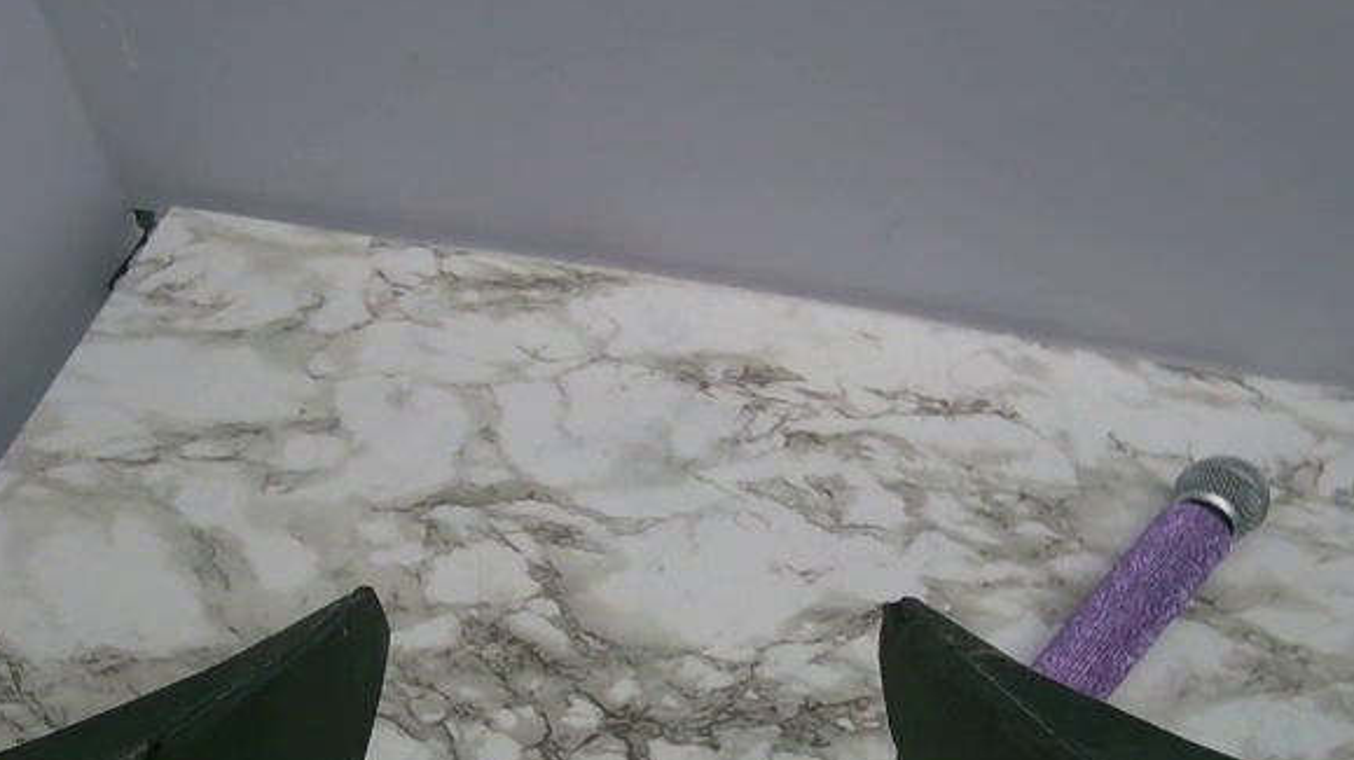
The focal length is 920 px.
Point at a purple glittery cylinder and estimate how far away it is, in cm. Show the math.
Pixel: (1168, 564)
Edge pixels: (1108, 576), (1165, 624)
Size in the image = √((1165 - 1108)² + (624 - 576)²) = 75 px
Real size ≈ 3.7 cm
Distance = focal length × real size / size in the image = 920 × 3.7 / 75 = 45.4 cm
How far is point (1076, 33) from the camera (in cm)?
48.5
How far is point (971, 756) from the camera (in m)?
0.106
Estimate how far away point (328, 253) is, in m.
0.609
